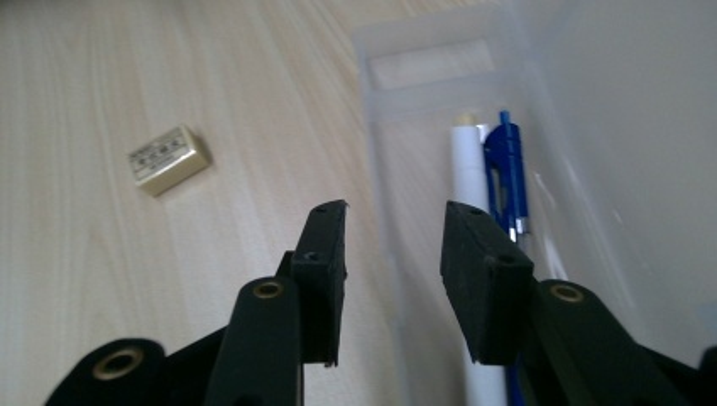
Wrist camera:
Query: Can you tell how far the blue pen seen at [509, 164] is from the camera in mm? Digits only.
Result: 150
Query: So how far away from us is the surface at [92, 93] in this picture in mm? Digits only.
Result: 217
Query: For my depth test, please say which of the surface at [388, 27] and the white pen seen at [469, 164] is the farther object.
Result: surface at [388, 27]
